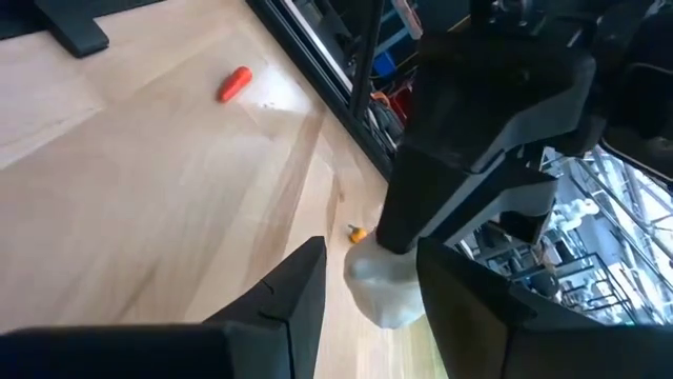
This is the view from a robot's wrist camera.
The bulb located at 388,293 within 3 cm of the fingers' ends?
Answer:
yep
